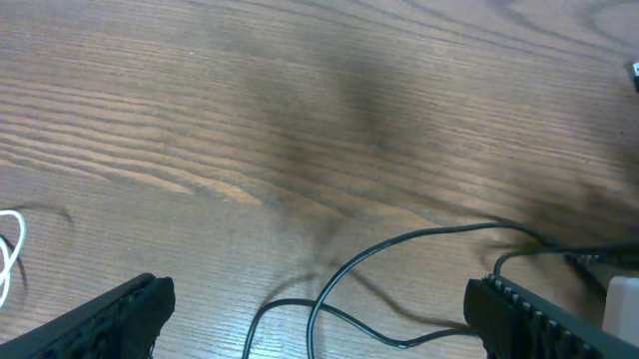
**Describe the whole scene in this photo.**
The photo looks down on a brown wooden surface with visible grain. Black cables curve across the lower and right parts, and a bit of white cable shows at the left edge. Two dark gripper fingers reach in from the bottom corners, and part of a pale object is at the lower right edge.

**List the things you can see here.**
Wooden surface, black cables, white cable, dark gripper fingers, pale object at the edge

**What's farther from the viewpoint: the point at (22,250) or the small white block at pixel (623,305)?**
point at (22,250)

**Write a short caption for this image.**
Black cables lie across a wooden surface between two dark gripper fingers.

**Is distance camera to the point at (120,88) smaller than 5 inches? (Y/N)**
N

